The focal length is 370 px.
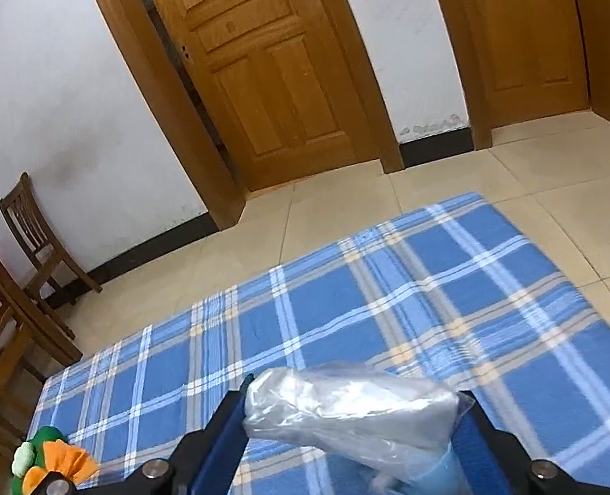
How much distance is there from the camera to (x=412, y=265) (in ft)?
0.880

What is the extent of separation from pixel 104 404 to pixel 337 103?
1707mm

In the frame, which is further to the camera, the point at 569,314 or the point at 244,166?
the point at 244,166

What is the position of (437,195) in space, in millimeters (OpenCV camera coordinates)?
(516, -216, 1378)

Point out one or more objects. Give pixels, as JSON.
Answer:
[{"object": "clear plastic bag", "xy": [347, 414]}]

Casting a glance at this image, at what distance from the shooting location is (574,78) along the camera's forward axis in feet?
4.868

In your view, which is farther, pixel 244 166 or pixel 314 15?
pixel 244 166

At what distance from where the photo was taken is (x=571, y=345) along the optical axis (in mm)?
158

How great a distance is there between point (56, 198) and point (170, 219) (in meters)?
0.771

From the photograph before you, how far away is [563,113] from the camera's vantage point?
1607 millimetres

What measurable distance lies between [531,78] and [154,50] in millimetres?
1892

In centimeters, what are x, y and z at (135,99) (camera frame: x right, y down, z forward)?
(-81.3, -72.7, 151.6)

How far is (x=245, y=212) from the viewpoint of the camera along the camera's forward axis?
1981 mm

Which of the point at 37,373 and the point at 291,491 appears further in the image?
the point at 37,373

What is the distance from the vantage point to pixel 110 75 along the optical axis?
1.432 metres

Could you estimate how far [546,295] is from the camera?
0.631ft

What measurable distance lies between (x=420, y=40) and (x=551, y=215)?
0.886 m

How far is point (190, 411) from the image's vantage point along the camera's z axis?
24.0cm
